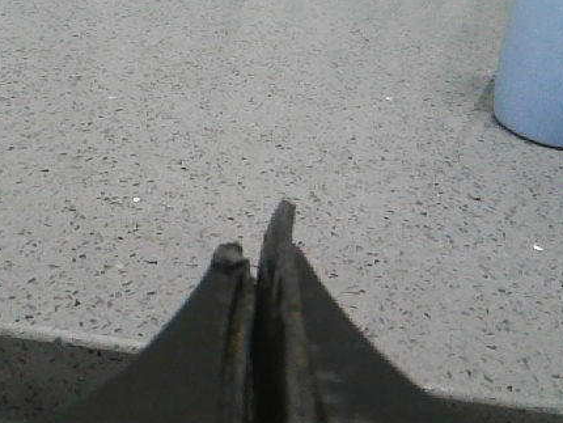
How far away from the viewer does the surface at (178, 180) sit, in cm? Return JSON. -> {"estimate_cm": 26.0}
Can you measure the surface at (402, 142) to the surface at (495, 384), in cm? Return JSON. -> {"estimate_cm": 14.9}
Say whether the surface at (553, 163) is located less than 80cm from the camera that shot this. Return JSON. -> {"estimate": true}
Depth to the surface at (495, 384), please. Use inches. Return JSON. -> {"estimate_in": 7.9}
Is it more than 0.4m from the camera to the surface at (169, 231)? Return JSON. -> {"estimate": false}
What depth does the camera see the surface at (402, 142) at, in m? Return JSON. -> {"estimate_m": 0.322}
